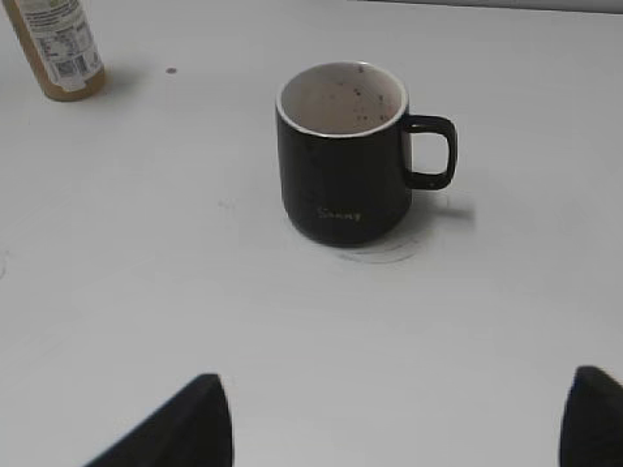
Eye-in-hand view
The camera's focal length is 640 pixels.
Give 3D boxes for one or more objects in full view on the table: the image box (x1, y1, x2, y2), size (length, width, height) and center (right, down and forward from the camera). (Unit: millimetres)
- black mug: [276, 61, 457, 247], [101, 91, 88], [29, -44, 420] mm

